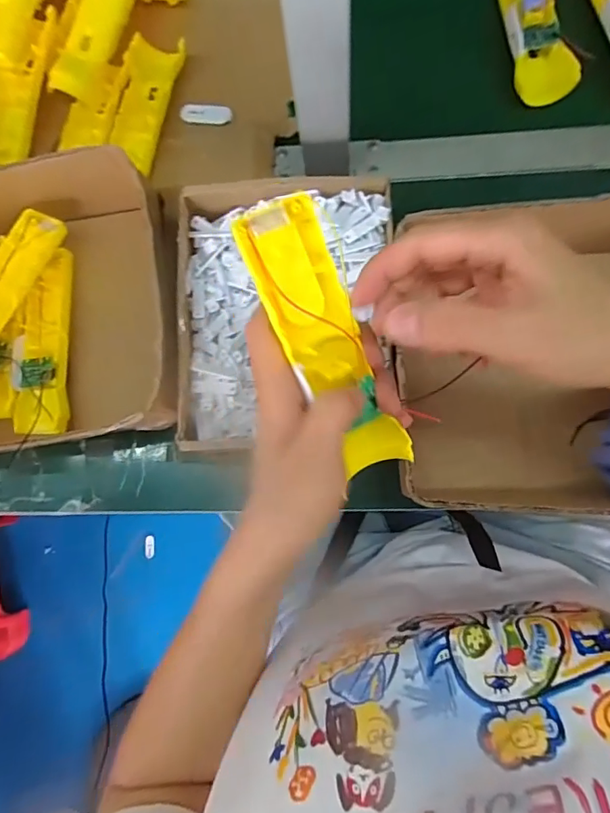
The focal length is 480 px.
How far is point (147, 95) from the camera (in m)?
0.450
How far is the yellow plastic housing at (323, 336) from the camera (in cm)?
26.0
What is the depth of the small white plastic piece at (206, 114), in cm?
46.8
